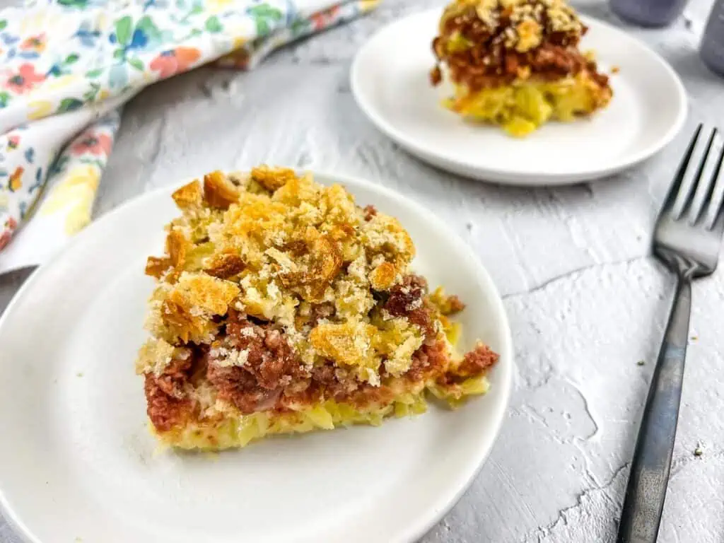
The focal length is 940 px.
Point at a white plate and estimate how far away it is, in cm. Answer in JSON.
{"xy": [542, 148], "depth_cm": 44.6}
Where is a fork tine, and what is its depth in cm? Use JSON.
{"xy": [695, 180], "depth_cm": 41.9}
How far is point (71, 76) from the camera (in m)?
0.439
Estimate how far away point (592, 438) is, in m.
0.346
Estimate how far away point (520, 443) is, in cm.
34.6
